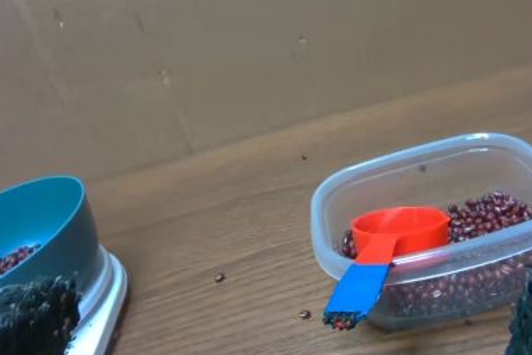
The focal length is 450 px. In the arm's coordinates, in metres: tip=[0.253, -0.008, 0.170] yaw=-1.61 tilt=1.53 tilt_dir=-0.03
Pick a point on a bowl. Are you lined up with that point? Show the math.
Bowl: pixel (37, 213)
Where the gripper would land, going straight down: below the picture
Offset right in the picture ~ -0.289 m
Offset up in the picture ~ 0.279 m
Picture right, in the arm's axes = (cos(yaw), sin(yaw)) = (cos(-1.61), sin(-1.61)) = (-0.039, -0.999)
Picture up, in the arm's axes = (-sin(yaw), cos(yaw)) = (0.999, -0.039)
Move = offset right * picture right + offset up * picture up = -0.289 * (-0.039, -0.999) + 0.279 * (0.999, -0.039) = (0.290, 0.278) m
New position = tip + move = (0.253, -0.008) + (0.290, 0.278) = (0.543, 0.270) m
Distance to move = sqrt(0.290**2 + 0.278**2) = 0.402 m
Lined up (within 0.02 m)? 0.402 >= 0.02, so no
